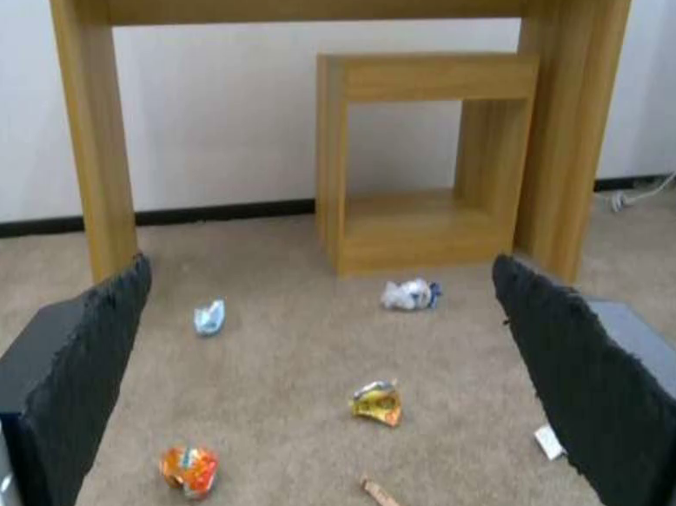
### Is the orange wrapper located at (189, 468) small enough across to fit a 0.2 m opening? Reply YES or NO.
YES

